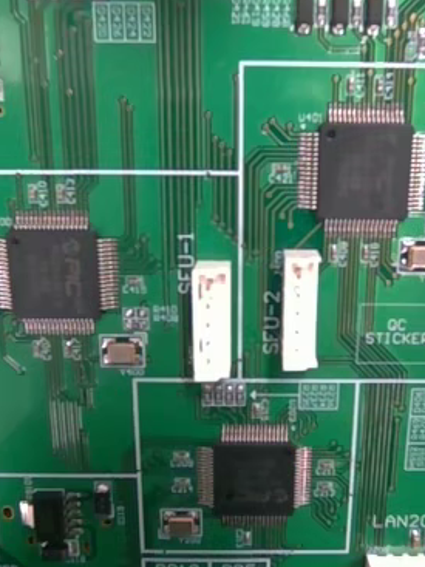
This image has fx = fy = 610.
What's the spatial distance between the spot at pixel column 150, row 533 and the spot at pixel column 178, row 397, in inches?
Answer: 0.8 inches
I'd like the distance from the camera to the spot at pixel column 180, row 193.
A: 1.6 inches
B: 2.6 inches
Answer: B
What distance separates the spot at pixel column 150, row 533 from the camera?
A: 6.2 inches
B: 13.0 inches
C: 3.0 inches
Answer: C
